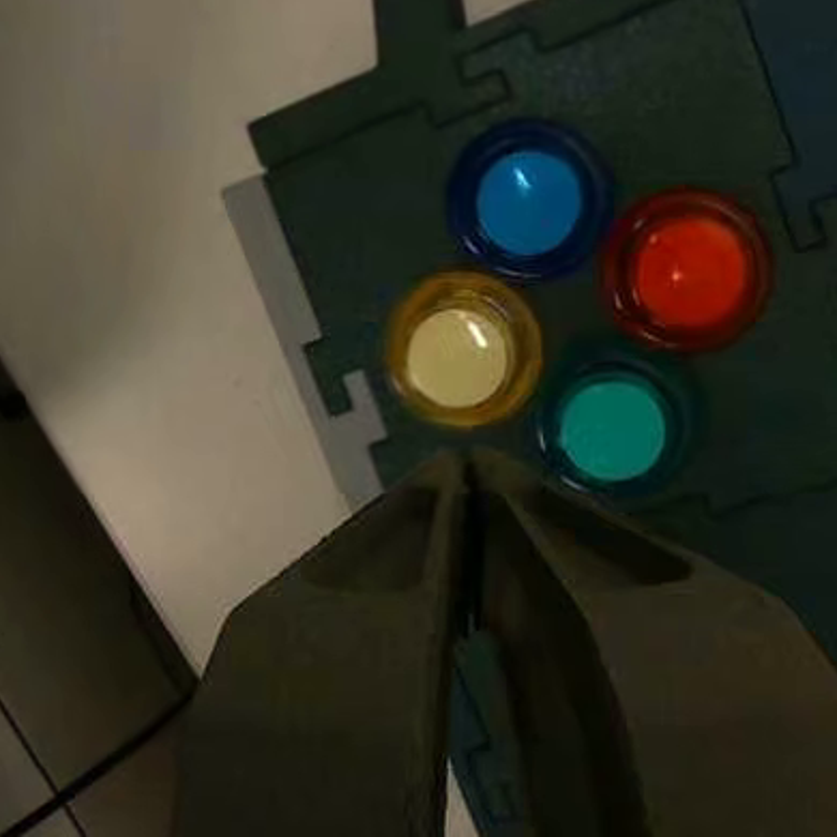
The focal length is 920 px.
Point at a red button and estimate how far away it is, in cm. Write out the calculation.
Position in the image: (689, 271)
Edge pixels: (604, 270), (771, 270)
Size in the image = 771 - 604 = 167 px
Physical size ≈ 3.2 cm
Distance from the camera = focal length × physical size / size in the image = 920 × 3.2 / 167 = 17.6 cm
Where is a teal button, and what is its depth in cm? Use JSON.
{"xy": [612, 428], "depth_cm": 18.3}
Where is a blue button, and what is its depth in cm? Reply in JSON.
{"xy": [529, 204], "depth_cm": 18.1}
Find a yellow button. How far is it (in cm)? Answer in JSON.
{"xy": [460, 357], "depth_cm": 19.0}
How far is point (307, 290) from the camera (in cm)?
20.0
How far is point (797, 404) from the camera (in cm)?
18.2
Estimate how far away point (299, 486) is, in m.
0.299
